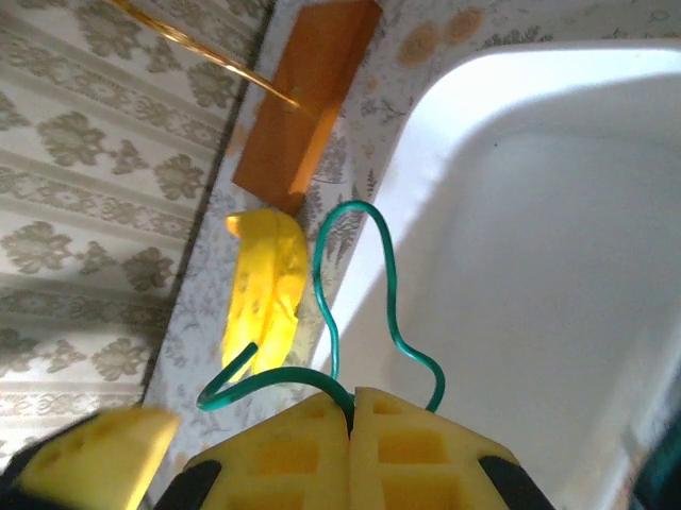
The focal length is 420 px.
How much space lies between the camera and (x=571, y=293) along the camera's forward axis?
8.69 inches

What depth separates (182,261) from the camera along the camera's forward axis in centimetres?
63.0

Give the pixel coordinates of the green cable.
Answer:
[387,276]

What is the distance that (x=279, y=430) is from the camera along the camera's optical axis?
73mm

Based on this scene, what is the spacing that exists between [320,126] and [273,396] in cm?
25.3

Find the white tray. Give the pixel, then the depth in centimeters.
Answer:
[553, 266], 23.0 centimeters

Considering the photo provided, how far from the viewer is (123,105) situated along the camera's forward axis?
1.734 ft

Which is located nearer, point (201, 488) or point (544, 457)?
point (201, 488)

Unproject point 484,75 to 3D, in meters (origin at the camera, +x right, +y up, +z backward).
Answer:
(0.077, 0.097, -0.224)

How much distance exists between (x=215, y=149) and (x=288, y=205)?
0.922 ft

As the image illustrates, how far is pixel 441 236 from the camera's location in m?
0.283

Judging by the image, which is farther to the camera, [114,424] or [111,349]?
[111,349]

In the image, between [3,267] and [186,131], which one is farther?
[186,131]

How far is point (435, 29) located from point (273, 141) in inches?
7.50

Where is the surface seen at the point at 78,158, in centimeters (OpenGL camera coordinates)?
(-33.0, 11.9, -51.1)

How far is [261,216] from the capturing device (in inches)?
14.54

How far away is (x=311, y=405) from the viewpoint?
82mm

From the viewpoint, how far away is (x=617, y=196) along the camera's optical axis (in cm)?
21.5

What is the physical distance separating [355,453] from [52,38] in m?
0.590
